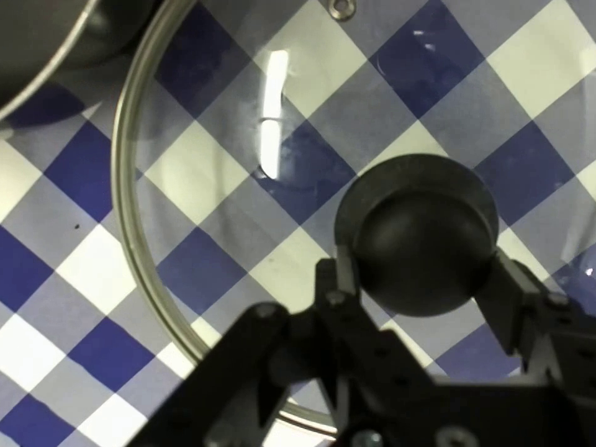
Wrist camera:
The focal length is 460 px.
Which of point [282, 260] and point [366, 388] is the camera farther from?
point [282, 260]

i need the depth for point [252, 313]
0.12 metres

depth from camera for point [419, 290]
0.15 metres

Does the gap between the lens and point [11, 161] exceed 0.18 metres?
yes

